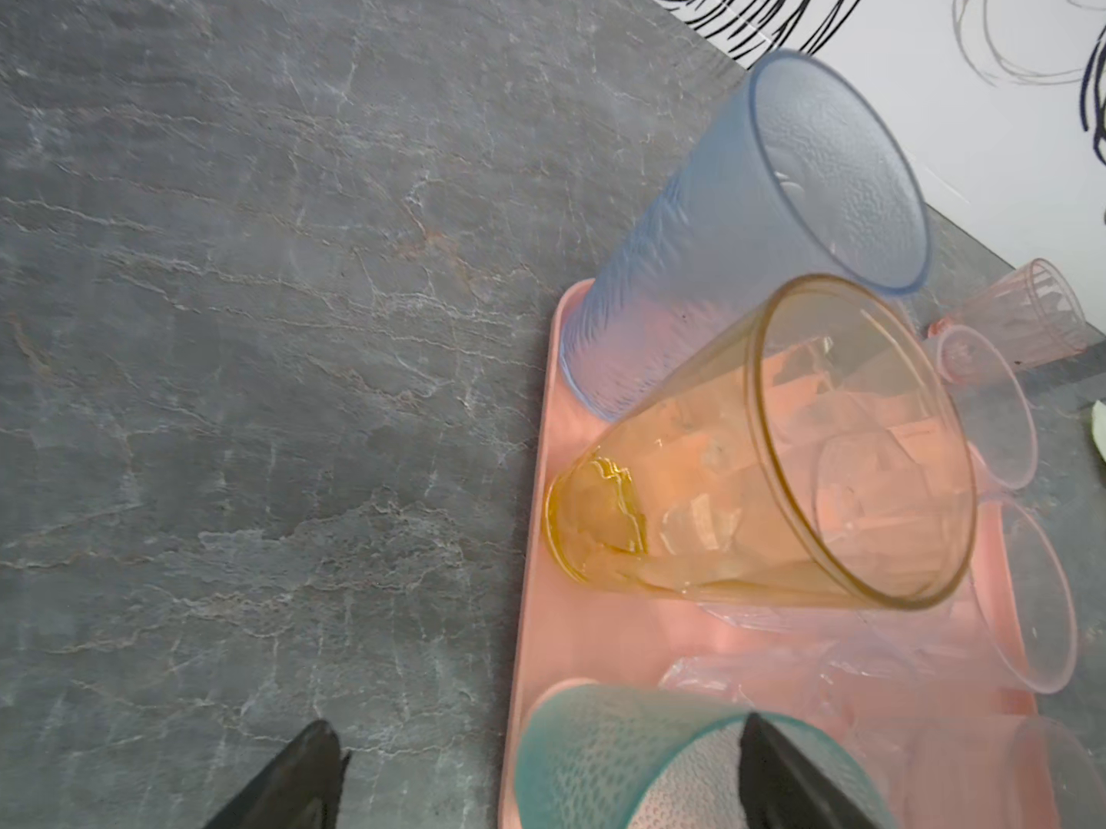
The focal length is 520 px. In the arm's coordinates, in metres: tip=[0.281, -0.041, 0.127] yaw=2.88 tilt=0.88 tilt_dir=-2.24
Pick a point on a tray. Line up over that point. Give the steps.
Tray: pixel (605, 637)
Going straight down, the gripper lands at: (397, 686)
Gap right in the image: about 0.092 m
Gap up in the image: about 0.016 m
Image right, in the arm's axes = (cos(yaw), sin(yaw)) = (cos(2.88), sin(2.88)) = (-0.966, 0.259)
Image up, in the arm's axes = (-sin(yaw), cos(yaw)) = (-0.259, -0.966)
Move = gap right * image right + gap up * image up = 0.092 * (-0.966, 0.259) + 0.016 * (-0.259, -0.966) = (-0.093, 0.008) m
Target = tip + move = (0.281, -0.041) + (-0.093, 0.008) = (0.188, -0.033) m
Distance to move = sqrt((-0.093)^2 + 0.008^2) = 0.093 m
Lined up already (within 0.02 m)? 0.093 >= 0.02, so no
